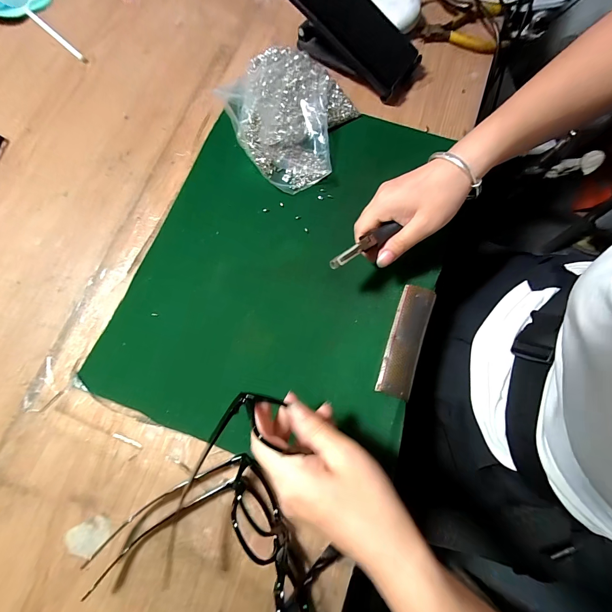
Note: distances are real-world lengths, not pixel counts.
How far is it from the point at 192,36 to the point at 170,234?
0.987ft

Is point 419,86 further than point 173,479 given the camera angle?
Yes

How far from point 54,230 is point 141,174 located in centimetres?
11.7

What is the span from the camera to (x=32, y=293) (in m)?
0.326

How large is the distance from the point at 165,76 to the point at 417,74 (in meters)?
0.331

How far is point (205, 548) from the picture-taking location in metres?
0.269

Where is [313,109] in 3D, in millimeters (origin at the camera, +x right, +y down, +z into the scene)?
(8, -229, 345)

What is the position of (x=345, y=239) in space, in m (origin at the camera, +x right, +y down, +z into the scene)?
(0.044, -0.076, 0.337)

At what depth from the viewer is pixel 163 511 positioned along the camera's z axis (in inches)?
10.85

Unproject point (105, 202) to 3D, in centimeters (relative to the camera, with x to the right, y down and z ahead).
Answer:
(-23.8, -12.3, 35.1)

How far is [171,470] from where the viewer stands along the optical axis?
0.932ft

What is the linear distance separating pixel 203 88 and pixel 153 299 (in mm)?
288

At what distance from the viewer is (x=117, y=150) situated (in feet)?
1.202

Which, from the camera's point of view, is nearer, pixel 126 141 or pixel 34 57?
pixel 126 141

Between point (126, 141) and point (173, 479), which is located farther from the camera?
point (126, 141)

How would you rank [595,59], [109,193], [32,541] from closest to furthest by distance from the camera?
[595,59] < [32,541] < [109,193]

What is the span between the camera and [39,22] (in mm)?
414

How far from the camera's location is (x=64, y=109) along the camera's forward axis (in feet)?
1.272

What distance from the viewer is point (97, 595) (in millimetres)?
264

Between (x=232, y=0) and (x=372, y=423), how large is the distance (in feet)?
1.985

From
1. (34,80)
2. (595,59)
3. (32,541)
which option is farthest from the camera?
(34,80)

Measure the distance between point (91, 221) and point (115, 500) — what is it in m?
0.298

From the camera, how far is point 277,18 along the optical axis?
0.398m
